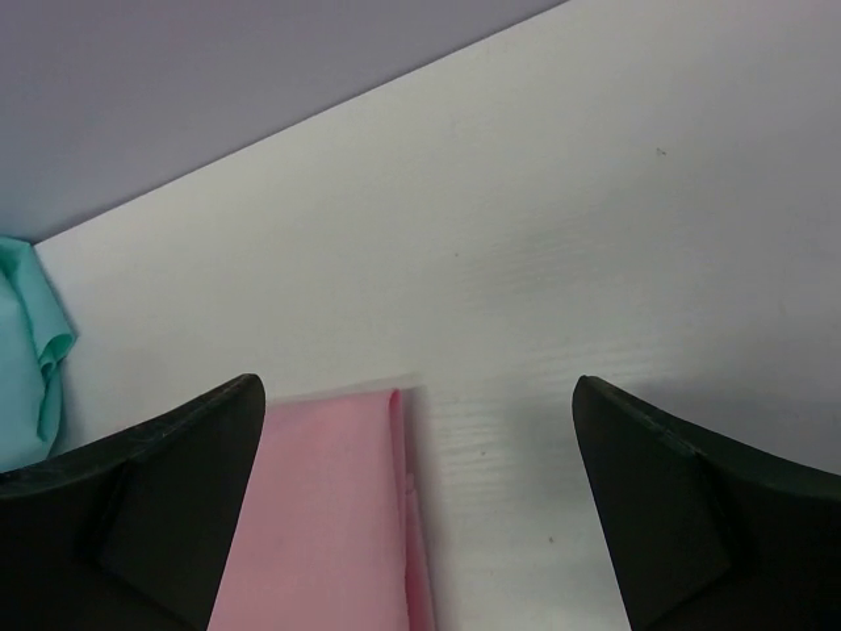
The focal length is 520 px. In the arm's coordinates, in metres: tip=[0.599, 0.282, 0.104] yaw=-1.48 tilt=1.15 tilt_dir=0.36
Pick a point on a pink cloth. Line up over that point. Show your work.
Pink cloth: pixel (325, 555)
Going straight down, the gripper lands at: (513, 394)
Error right in the image ≈ -0.099 m
Error up in the image ≈ -0.077 m
Image right, in the arm's axes = (cos(yaw), sin(yaw)) = (cos(-1.48), sin(-1.48)) = (0.091, -0.996)
Image up, in the arm's axes = (-sin(yaw), cos(yaw)) = (0.996, 0.091)
Move = error right × image right + error up × image up = -0.099 × (0.091, -0.996) + (-0.077) × (0.996, 0.091) = (-0.086, 0.092) m
Goal = tip + move = (0.599, 0.282) + (-0.086, 0.092) = (0.513, 0.374) m
Distance to move = √((-0.086)² + 0.092²) = 0.126 m
Lined up to begin with (within 0.02 m)? 0.126 ≥ 0.02, so no
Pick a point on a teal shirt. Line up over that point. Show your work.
Teal shirt: pixel (36, 335)
Going straight down, the gripper lands at: (513, 394)
Error right in the image ≈ -0.367 m
Error up in the image ≈ 0.050 m
Image right, in the arm's axes = (cos(yaw), sin(yaw)) = (cos(-1.48), sin(-1.48)) = (0.091, -0.996)
Image up, in the arm's axes = (-sin(yaw), cos(yaw)) = (0.996, 0.091)
Move = error right × image right + error up × image up = -0.367 × (0.091, -0.996) + 0.050 × (0.996, 0.091) = (0.016, 0.370) m
Goal = tip + move = (0.599, 0.282) + (0.016, 0.370) = (0.615, 0.652) m
Distance to move = √(0.016² + 0.370²) = 0.370 m
Lined up to begin with (within 0.02 m)? 0.370 ≥ 0.02, so no
